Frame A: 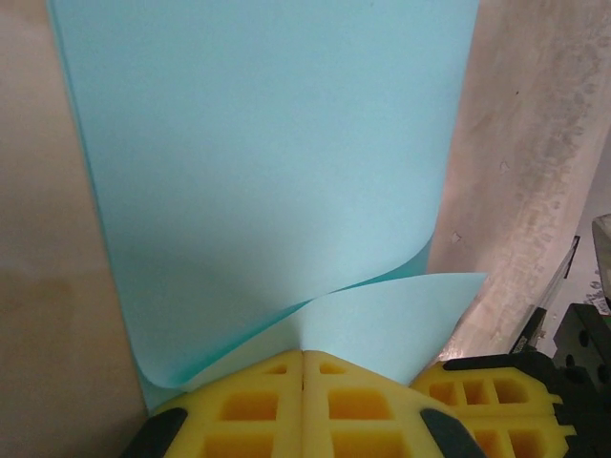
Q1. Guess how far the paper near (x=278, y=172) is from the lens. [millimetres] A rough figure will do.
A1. 70

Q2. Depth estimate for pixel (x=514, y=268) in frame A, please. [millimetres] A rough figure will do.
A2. 270

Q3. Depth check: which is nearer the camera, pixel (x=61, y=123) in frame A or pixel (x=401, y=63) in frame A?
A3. pixel (x=61, y=123) in frame A

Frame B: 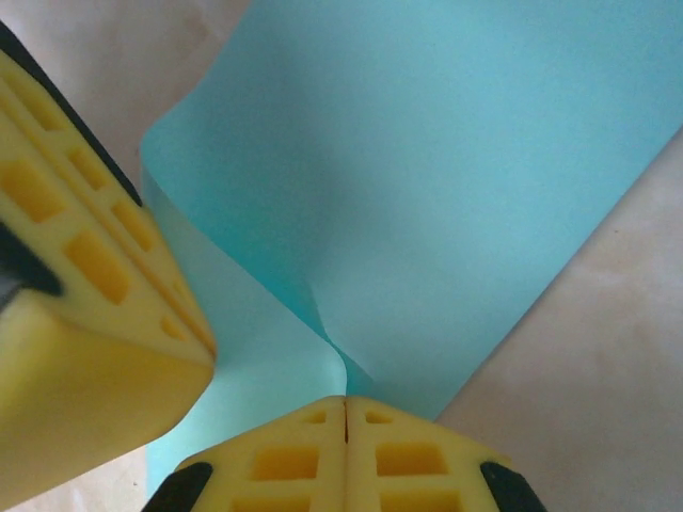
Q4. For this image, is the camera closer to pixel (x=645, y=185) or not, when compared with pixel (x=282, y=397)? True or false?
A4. true

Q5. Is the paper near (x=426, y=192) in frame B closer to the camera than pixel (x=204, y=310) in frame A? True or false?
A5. false

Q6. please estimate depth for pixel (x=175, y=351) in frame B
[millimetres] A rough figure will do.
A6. 59

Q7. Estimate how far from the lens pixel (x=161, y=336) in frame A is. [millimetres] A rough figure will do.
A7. 63

